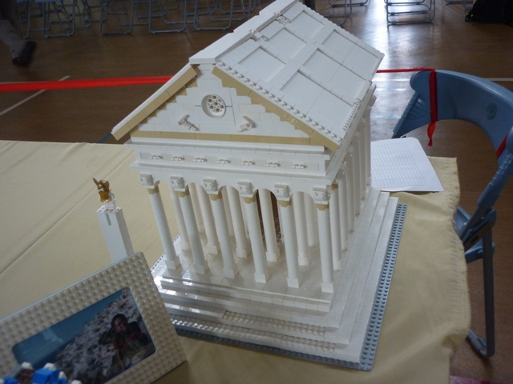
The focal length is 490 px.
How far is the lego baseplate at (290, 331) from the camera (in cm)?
79.5
